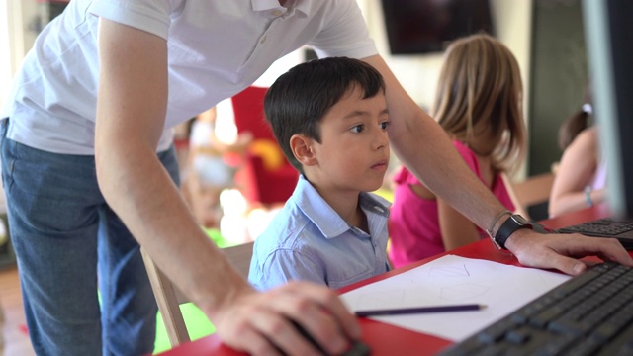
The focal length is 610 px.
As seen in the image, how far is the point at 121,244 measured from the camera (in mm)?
1240

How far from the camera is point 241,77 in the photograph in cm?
108

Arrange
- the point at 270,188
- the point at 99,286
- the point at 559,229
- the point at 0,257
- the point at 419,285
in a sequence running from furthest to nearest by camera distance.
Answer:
the point at 270,188
the point at 0,257
the point at 99,286
the point at 559,229
the point at 419,285

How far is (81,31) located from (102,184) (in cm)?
48

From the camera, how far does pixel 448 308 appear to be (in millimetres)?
656

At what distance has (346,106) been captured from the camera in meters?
1.02

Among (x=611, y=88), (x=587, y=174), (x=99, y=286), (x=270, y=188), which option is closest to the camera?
(x=611, y=88)

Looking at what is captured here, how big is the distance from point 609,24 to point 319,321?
1.09ft

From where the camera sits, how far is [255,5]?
3.05 feet

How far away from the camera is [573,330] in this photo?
542 mm

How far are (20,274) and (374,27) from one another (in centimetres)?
389

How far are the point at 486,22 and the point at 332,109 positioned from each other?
3.62 meters

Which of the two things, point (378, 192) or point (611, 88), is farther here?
point (378, 192)

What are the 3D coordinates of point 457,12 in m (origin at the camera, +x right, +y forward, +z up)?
(1.01, 4.36, 1.19)

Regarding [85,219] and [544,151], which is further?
[544,151]

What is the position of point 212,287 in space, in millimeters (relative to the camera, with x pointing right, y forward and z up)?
(-99, 579, -104)

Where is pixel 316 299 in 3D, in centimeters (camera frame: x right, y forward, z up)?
(0, 53, -10)

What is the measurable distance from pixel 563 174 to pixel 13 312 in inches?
92.6

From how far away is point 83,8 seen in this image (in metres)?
1.00

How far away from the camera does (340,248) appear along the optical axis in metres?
0.99

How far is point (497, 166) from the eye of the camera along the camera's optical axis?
1.65m

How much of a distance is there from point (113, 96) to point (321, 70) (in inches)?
17.8

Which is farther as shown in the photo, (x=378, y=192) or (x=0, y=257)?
(x=378, y=192)
